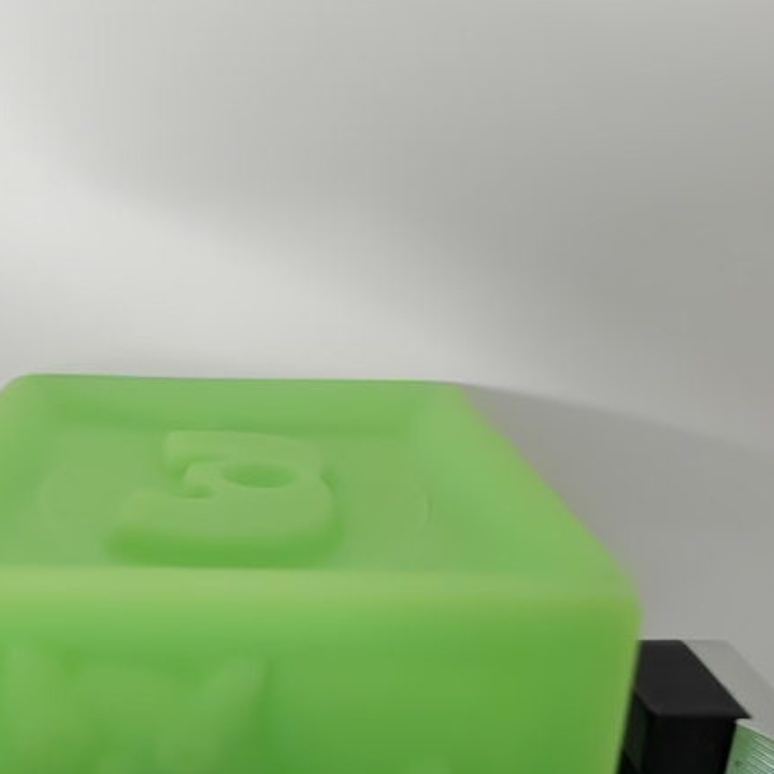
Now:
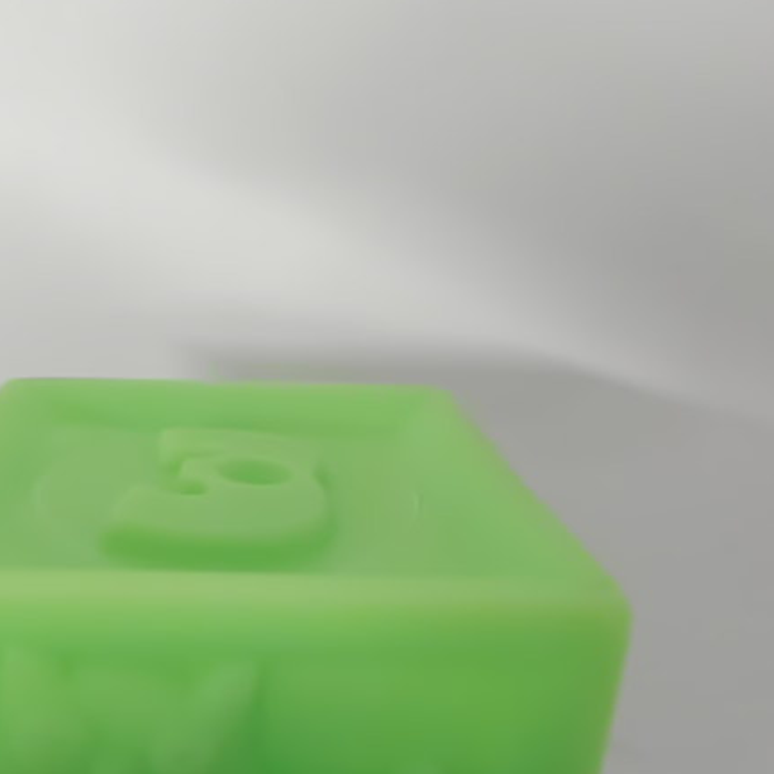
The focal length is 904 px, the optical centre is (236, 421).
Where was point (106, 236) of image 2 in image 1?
[92, 246]
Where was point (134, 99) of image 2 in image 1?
[129, 65]
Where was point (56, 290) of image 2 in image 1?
[27, 315]
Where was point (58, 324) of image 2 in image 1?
[30, 358]
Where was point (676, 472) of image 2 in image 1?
out of view
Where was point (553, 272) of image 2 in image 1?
[674, 293]
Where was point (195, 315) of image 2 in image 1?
[208, 347]
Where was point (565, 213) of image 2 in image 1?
[693, 217]
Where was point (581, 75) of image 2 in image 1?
[721, 35]
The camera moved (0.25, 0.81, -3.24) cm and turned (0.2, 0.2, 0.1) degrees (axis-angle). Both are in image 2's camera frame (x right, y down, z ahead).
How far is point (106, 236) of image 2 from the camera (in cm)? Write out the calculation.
In image 1: (92, 246)
Lens distortion: small
Without the rotation = (92, 246) rotated by (-0.2, -0.2, -0.1) degrees = (89, 249)
Disparity in x = 89 − 106 = -17 px
Pixels from centre = 89 − 236 = -147 px
Depth = (focal length × move right − pixels from centre × move ahead) / disparity = (904 × 0.25 − (-147) × (-3.24)) / (-17) = (226 − 476.28) / (-17) = -250.28 / (-17) = 14.7 cm
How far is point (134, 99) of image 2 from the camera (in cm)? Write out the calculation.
In image 1: (129, 65)
Lens distortion: small
Without the rotation = (129, 65) rotated by (-0.2, -0.2, -0.1) degrees = (125, 69)
Disparity in y = 69 − 99 = -30 px
Pixels from centre = 69 − 421 = -352 px
Depth = (focal length × move down − pixels from centre × move ahead) / disparity = (904 × 0.81 − (-352) × (-3.24)) / (-30) = (732.24 − 1140.48) / (-30) = -408.24 / (-30) = 13.6 cm
